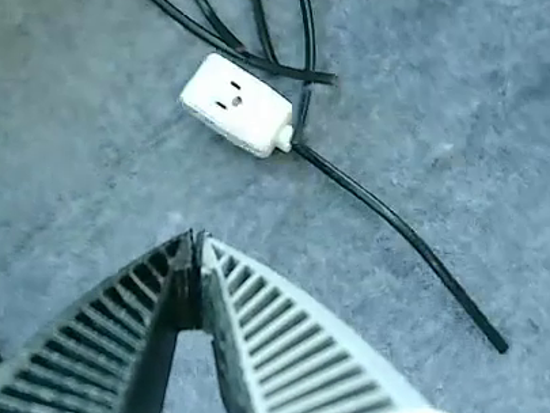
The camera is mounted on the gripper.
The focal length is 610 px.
Distance of point (473, 280) from camera < 10 centimetres?
(A) No (B) Yes
Answer: A
Distance of point (26, 277) from camera < 68 centimetres?
(A) No (B) Yes
Answer: B
Distance of point (492, 231) from camera < 10 centimetres?
(A) Yes (B) No
Answer: B
Distance of point (182, 55) from camera < 50 centimetres?
(A) No (B) Yes
Answer: B
Distance of point (196, 8) from camera < 18 centimetres?
(A) No (B) Yes
Answer: A
Distance of point (516, 173) from camera < 70 centimetres?
(A) No (B) Yes
Answer: B
Give the depth of point (63, 348) relative to the camera.
(A) 20.3 centimetres (B) 9.6 centimetres
Answer: B
Straight-line distance, point (182, 55) to point (516, 173)?
(A) 34.5 centimetres (B) 17.0 centimetres (C) 11.9 centimetres (D) 24.2 centimetres
Answer: B
